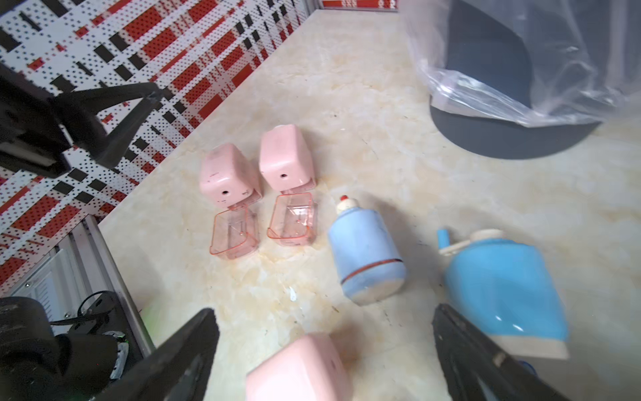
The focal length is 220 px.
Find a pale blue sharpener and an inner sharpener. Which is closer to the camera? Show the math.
Pale blue sharpener: pixel (366, 253), depth: about 18.2 cm
Inner sharpener: pixel (285, 159), depth: about 27.4 cm
Comparison: 18.2 < 27.4
Closer to the camera: pale blue sharpener
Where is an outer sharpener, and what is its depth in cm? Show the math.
Pixel: (227, 174)
Endpoints: (218, 146), (236, 203)
Size in the image = sqrt((236 - 218)^2 + (203 - 146)^2) = 60 px
True size: about 7.9 cm
Depth = focal length * true size / size in the image = 220 * 7.9 / 60 = 29.0 cm
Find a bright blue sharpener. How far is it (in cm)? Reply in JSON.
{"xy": [503, 288], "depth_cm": 15.2}
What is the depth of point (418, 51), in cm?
22.9
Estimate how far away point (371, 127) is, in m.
0.366
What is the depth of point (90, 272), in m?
0.381
